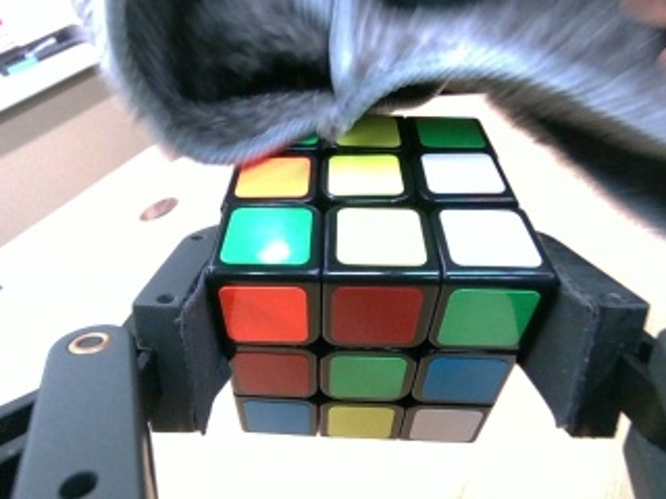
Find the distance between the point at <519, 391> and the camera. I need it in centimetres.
21.9

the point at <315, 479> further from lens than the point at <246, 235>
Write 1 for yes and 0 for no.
1

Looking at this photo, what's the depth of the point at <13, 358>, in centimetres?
35.6

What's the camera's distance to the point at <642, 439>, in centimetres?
6.7

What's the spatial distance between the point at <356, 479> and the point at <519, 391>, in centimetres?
8.8

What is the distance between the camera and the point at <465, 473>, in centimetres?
19.7

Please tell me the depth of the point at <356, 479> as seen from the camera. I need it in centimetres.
20.8

